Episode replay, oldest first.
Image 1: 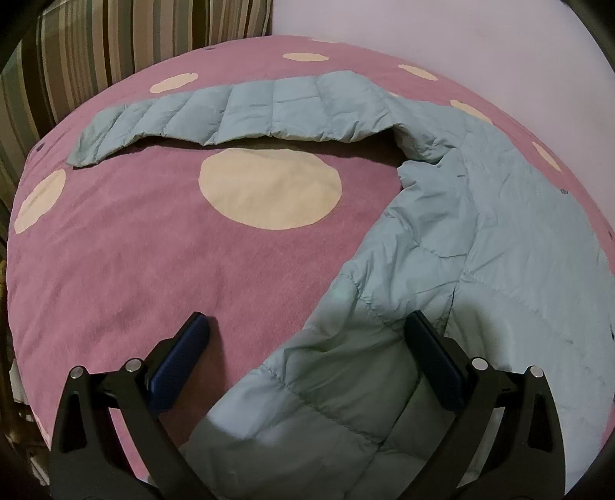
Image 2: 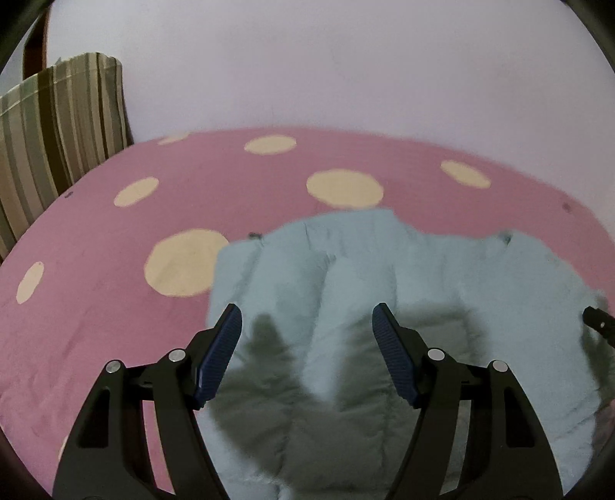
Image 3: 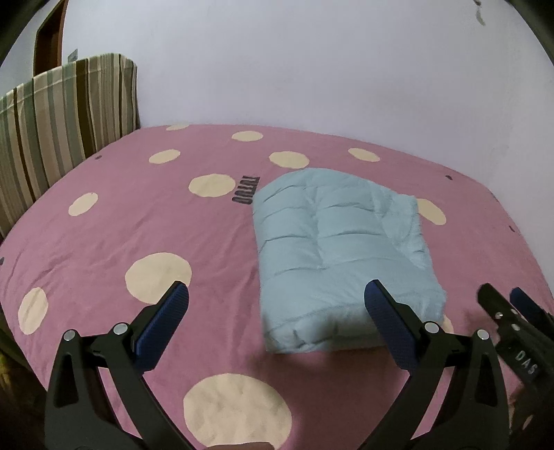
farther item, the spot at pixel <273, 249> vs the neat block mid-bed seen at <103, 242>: the neat block mid-bed seen at <103, 242>
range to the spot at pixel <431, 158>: 69 centimetres
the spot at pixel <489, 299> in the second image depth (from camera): 17 centimetres
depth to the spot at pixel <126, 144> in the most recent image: 69 centimetres
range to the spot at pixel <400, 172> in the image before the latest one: 37 centimetres
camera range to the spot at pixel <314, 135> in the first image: 18 centimetres
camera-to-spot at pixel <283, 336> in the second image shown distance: 16 centimetres
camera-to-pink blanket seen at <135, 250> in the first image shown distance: 12 centimetres
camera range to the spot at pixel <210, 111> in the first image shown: 20 centimetres
